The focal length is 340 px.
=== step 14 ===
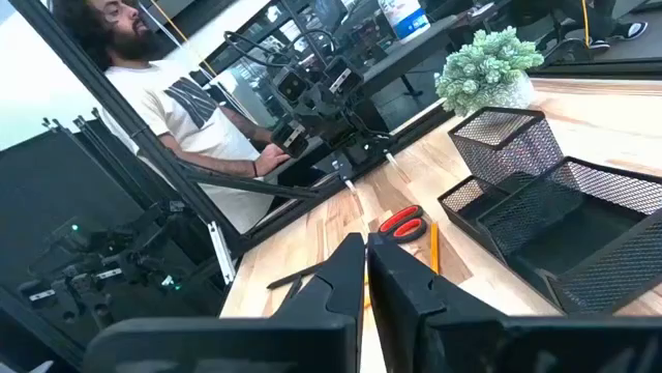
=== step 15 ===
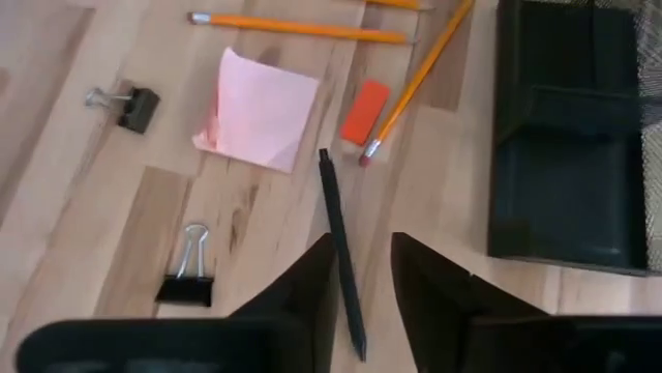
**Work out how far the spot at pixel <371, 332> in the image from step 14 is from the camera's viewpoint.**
Somewhere near 0.326 m.

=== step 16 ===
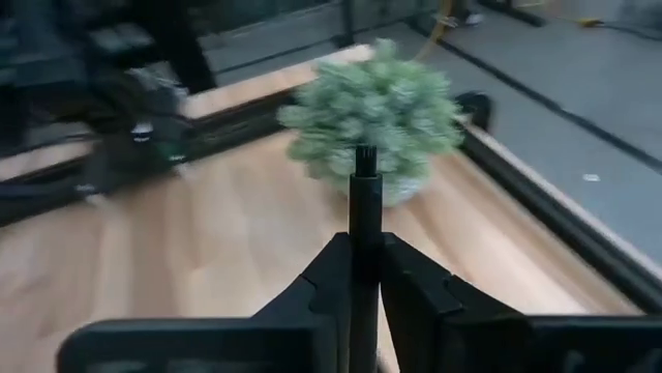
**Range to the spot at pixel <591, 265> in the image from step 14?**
About 0.220 m from the camera.

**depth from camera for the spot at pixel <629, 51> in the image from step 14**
About 2.204 m from the camera.

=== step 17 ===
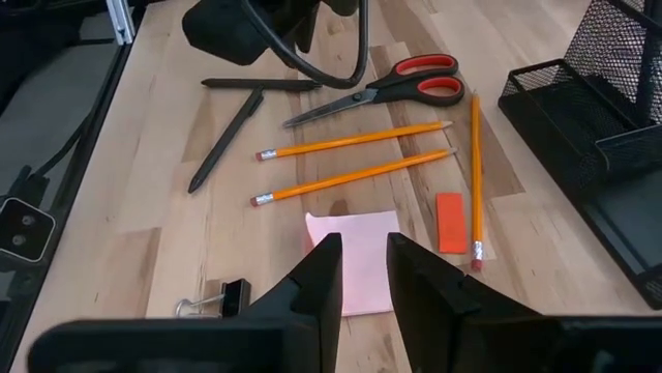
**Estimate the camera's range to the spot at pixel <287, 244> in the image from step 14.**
Somewhere near 0.633 m.

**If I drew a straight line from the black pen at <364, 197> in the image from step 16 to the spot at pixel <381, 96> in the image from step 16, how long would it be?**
The distance is about 0.218 m.

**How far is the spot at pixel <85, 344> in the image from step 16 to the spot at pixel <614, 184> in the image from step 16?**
It's about 1.813 m.

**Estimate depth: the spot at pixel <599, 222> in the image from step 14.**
0.275 m or so.

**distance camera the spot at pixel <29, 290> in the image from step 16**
0.329 m.

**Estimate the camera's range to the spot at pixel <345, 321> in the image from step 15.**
About 0.226 m from the camera.

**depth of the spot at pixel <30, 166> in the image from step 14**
Close to 1.264 m.

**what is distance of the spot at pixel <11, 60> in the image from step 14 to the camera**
Close to 1.362 m.

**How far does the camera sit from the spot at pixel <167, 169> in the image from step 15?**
Its depth is about 0.248 m.

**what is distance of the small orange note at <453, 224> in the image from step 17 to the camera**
0.259 m or so.

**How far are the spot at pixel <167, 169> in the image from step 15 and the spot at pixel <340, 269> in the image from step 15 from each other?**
Looks like 0.148 m.

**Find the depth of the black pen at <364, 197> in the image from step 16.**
0.099 m, roughly.

